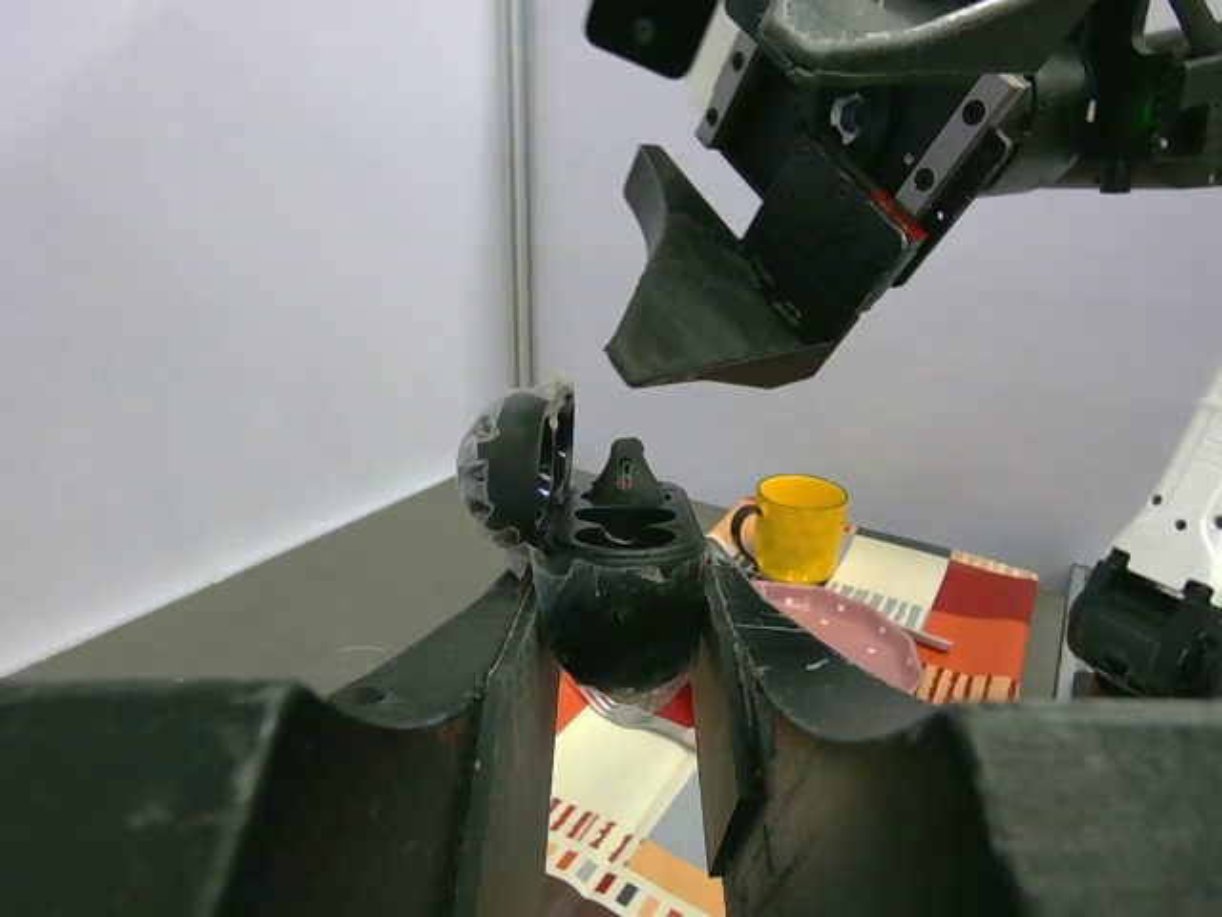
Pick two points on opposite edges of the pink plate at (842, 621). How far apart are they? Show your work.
Actual size ≈ 14.1 cm
Opposite edges: (791, 585), (921, 676)
Size in the image = √((921 - 791)² + (676 - 585)²) = 159 px
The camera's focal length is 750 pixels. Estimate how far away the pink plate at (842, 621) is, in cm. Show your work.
Distance from the camera = focal length · actual size / size in the image = 750 · 14.1 / 159 = 66.5 cm
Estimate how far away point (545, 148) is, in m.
0.97
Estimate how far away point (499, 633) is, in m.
0.10
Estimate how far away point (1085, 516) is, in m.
0.76
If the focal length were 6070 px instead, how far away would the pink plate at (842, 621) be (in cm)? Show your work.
Distance from the camera = focal length · actual size / size in the image = 6070 · 14.1 / 159 = 538.3 cm
